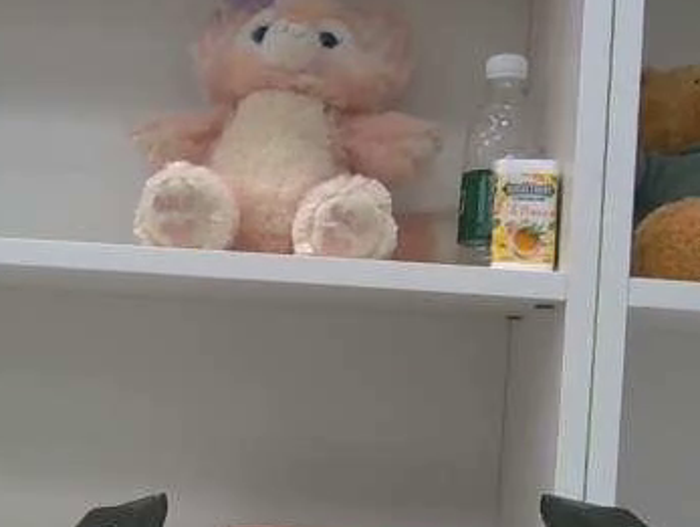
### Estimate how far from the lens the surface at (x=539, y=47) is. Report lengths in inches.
27.2 in

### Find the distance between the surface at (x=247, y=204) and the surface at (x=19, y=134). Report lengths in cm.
31.7 cm

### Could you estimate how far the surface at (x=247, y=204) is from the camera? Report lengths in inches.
23.9 in

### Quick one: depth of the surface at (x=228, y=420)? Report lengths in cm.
73.9 cm

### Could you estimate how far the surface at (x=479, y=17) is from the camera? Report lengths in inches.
30.4 in

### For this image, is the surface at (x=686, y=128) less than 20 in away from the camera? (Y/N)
N

